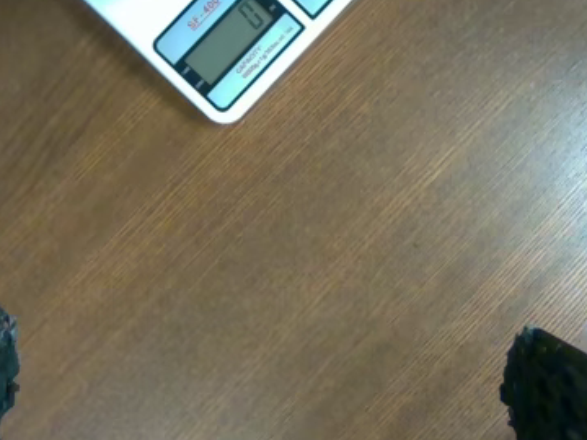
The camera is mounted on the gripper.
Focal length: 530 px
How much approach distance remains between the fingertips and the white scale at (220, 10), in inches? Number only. 9.2
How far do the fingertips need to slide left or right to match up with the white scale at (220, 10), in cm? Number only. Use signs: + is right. -2.7
